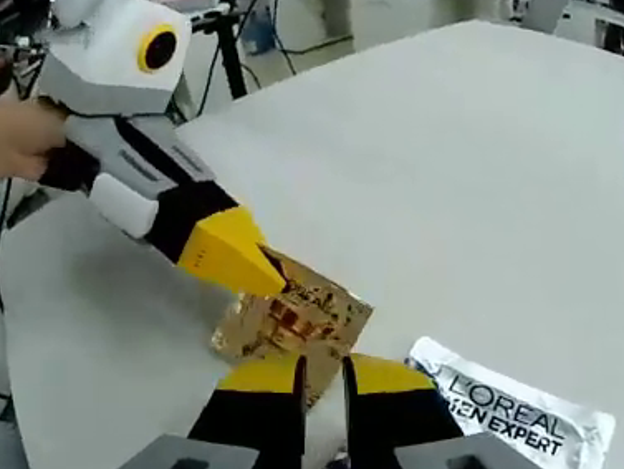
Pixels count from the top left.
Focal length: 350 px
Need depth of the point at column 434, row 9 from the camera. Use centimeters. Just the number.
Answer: 194
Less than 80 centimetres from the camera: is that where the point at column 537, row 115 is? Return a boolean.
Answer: true
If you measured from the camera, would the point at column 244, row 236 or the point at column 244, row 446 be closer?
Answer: point at column 244, row 446
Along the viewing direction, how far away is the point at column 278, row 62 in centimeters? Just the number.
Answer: 310
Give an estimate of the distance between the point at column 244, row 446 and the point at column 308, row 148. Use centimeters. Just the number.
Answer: 29
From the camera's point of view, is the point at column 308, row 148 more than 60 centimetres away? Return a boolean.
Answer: false
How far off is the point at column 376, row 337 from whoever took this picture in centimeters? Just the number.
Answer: 18
